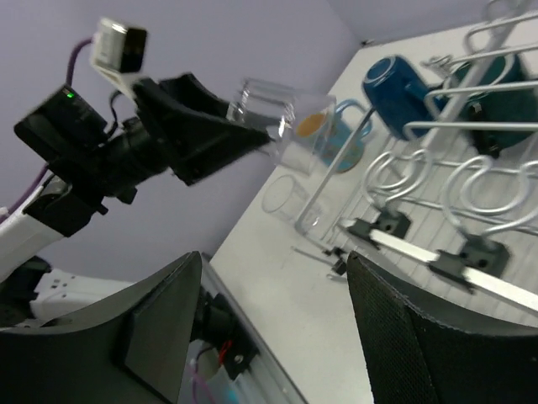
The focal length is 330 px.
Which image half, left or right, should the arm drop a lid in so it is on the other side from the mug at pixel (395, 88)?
left

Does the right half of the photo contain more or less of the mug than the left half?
more

